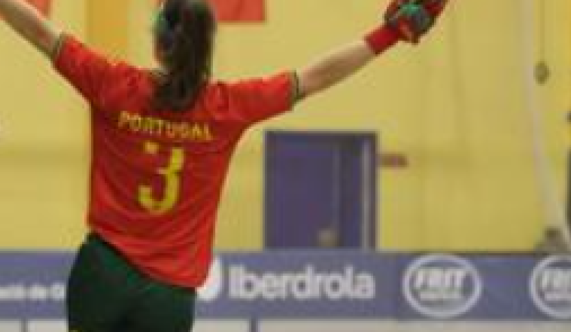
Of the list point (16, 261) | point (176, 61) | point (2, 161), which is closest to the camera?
point (176, 61)

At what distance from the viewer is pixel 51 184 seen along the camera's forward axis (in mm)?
38317

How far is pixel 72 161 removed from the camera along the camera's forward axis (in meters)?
38.5

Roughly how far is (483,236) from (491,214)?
0.47m

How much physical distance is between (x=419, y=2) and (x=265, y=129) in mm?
32083

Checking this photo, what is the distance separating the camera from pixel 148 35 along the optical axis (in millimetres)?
38967

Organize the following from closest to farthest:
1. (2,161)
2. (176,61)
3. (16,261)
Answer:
1. (176,61)
2. (16,261)
3. (2,161)

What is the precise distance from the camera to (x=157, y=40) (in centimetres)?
802

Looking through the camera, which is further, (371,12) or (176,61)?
(371,12)

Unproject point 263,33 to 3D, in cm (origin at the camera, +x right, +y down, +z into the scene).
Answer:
(-38, -235, 3988)

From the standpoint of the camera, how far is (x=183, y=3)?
26.2 ft

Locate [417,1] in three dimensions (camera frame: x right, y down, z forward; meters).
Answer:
(0.48, -0.60, 8.22)

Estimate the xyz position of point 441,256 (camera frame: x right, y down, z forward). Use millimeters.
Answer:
(2422, 1413, 35083)

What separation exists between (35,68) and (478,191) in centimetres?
889

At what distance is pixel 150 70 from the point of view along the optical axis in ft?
26.9

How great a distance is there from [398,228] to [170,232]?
33163 millimetres

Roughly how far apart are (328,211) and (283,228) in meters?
0.94

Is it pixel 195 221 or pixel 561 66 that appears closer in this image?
pixel 195 221

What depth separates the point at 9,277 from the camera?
31.6m

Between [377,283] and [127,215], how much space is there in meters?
26.5

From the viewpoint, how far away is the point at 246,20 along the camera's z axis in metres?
34.1

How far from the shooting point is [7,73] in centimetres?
3781
